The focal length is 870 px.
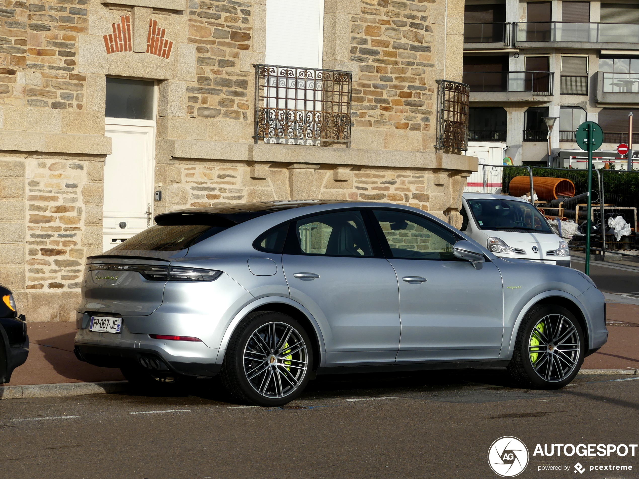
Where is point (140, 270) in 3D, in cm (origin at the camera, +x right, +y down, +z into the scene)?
(-135, 24, 653)

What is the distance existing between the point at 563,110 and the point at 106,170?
151ft

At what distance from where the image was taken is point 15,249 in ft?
38.7

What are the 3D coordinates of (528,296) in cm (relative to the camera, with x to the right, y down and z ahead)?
(187, 51, 776)

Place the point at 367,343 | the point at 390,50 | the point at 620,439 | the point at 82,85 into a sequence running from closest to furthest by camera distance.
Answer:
the point at 620,439 < the point at 367,343 < the point at 82,85 < the point at 390,50

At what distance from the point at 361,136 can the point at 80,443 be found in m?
9.68

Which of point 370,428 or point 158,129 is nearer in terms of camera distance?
point 370,428

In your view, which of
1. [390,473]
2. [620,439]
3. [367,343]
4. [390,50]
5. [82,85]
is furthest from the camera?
[390,50]

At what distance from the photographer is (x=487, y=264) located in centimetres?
767

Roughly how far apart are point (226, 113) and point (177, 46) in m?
1.23

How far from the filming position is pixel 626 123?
53906 millimetres

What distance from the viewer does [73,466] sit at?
193 inches

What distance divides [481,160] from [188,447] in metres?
43.4

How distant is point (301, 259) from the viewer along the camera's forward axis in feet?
22.5

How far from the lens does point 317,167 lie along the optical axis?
13977 mm

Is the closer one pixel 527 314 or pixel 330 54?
pixel 527 314

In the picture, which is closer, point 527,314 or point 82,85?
point 527,314

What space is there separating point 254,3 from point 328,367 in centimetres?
816

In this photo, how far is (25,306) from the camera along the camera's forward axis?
11.8 metres

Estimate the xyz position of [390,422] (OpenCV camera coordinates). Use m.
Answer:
(0.52, 1.32, 6.27)

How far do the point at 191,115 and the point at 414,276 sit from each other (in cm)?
679

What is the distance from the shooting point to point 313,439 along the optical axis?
5.65 meters

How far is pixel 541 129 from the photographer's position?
179ft
